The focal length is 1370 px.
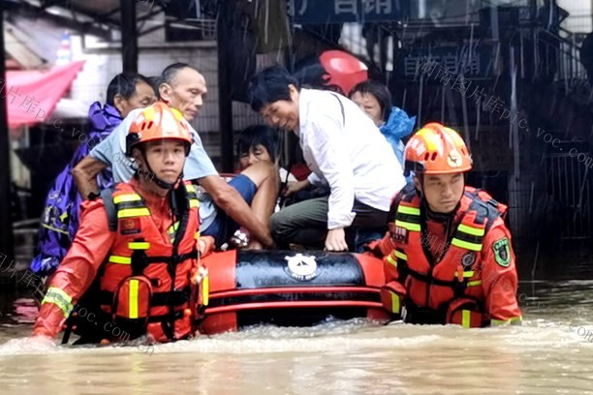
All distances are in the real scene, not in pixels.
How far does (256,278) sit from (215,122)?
16.9 meters

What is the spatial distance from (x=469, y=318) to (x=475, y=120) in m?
11.2

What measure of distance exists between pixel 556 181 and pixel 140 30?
32.0ft

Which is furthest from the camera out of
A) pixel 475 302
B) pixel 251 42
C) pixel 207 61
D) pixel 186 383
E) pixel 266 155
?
pixel 207 61

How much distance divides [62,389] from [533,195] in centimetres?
1384

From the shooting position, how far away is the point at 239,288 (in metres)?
7.58

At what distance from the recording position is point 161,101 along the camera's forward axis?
8046 mm

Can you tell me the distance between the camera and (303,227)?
8.29m

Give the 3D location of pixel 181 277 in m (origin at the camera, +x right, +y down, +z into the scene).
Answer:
(-0.58, 0.40, 6.96)

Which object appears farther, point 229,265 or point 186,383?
point 229,265

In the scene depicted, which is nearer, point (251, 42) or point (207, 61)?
point (251, 42)

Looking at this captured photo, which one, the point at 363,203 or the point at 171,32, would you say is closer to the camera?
the point at 363,203

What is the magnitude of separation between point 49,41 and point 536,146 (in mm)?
12751

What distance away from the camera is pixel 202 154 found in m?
7.92

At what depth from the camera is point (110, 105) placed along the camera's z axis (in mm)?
8658

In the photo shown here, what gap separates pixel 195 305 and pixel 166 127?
1083 mm

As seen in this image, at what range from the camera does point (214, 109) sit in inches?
953

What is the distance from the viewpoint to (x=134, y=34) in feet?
59.7

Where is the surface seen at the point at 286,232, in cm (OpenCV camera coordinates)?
(-6, 21, 833)

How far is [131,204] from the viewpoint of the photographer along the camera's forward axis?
6.64 meters

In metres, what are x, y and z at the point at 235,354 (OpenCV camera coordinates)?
(-0.29, 0.75, 6.59)

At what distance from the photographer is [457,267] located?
7.00 metres

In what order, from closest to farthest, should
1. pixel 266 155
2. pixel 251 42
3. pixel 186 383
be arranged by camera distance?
1. pixel 186 383
2. pixel 266 155
3. pixel 251 42
